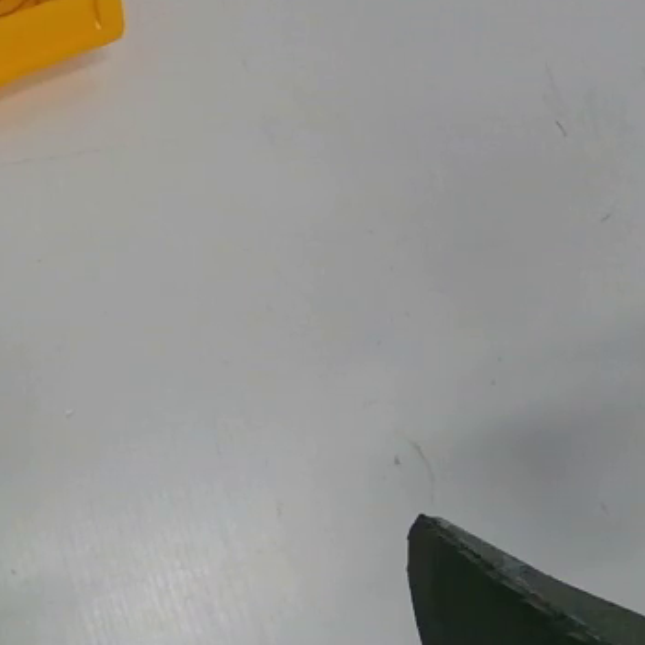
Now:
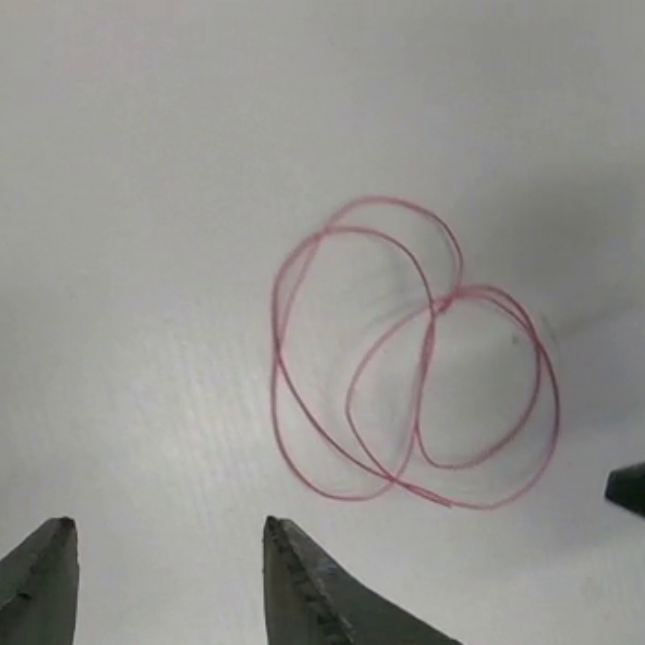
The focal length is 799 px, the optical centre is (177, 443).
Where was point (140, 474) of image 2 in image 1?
[114, 571]
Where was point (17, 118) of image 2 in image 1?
[18, 301]
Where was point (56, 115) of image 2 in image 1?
[47, 299]
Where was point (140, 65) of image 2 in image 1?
[110, 266]
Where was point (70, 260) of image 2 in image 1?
[58, 405]
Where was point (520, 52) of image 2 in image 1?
[379, 262]
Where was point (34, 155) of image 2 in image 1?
[31, 328]
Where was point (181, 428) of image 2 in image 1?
[145, 534]
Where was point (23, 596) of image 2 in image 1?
on the gripper
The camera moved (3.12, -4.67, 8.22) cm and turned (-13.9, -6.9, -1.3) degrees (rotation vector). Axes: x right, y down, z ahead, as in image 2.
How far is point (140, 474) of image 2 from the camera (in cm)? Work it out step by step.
Same point in image 1: (114, 571)
Lens distortion: small
Without the rotation = (114, 571) rotated by (13.9, 6.9, 1.3) degrees = (210, 375)
Shift in y = 375 − 474 = -99 px
Pixels from centre = 375 − 443 = -68 px
Depth = (focal length × move down − pixels from centre × move ahead) ÷ shift = (799 × (-4.67) − (-68) × 8.22) ÷ (-99) = (-3731.33 − (-558.96)) ÷ (-99) = -3172.37 ÷ (-99) = 32.0 cm
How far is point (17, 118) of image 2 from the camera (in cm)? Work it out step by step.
Same point in image 1: (18, 301)
Lens distortion: small
Without the rotation = (18, 301) rotated by (13.9, 6.9, 1.3) degrees = (114, 89)
Shift in x = 114 − 17 = 97 px
Pixels from centre = 114 − 177 = -63 px
Depth = (focal length × move right − pixels from centre × move ahead) ÷ shift = (799 × 3.12 − (-63) × 8.22) ÷ 97 = (2492.88 − (-517.86)) ÷ 97 = 3010.74 ÷ 97 = 31.0 cm
